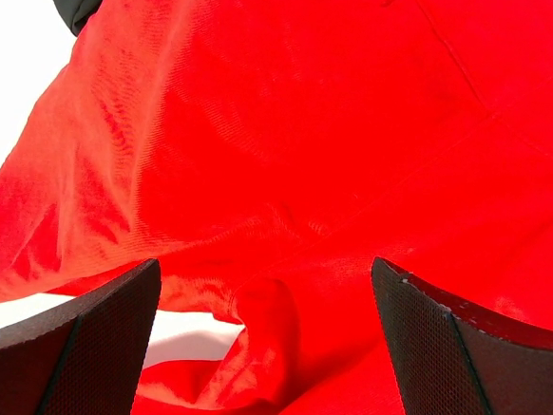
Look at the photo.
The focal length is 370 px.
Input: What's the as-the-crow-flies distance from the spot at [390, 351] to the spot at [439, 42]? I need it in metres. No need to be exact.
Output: 0.15 m
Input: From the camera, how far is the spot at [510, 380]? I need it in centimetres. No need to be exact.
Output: 7 cm
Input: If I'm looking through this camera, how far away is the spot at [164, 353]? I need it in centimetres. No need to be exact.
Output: 29 cm
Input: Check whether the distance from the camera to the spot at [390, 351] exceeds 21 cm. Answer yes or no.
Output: no
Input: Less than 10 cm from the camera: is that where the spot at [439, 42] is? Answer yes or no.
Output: no
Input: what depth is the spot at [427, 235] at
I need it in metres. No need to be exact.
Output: 0.20 m
